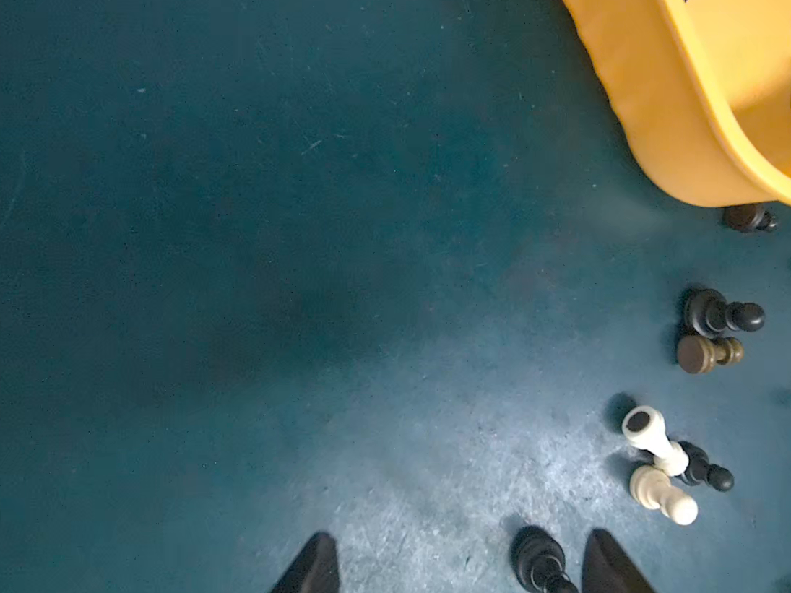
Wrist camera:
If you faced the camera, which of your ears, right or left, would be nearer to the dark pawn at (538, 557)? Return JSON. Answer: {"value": "left"}
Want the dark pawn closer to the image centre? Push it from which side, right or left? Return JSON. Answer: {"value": "right"}
